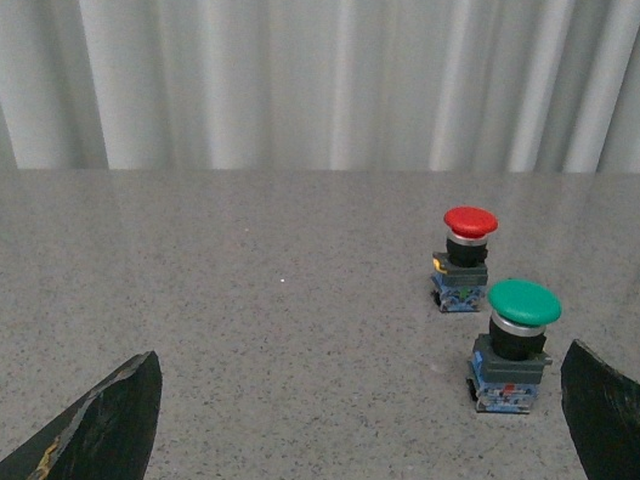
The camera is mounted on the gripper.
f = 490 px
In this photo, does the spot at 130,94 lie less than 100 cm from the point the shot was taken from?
Yes
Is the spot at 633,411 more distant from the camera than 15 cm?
No
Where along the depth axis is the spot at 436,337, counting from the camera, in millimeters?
~348 mm
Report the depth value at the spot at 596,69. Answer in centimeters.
~60.9 cm
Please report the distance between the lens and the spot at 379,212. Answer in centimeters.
~55.4 cm
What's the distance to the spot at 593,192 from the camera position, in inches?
~24.8 in
